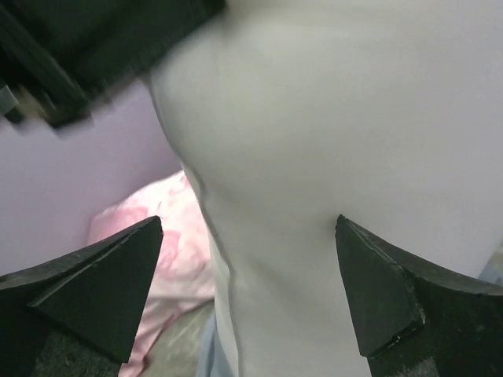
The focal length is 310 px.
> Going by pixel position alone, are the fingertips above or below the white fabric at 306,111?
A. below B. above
A. below
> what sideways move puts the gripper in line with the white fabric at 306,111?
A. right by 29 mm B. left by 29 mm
A. right by 29 mm
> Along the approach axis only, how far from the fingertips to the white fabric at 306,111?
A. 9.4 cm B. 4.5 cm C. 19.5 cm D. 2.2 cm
B. 4.5 cm
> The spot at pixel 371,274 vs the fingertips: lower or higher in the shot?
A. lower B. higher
A. lower
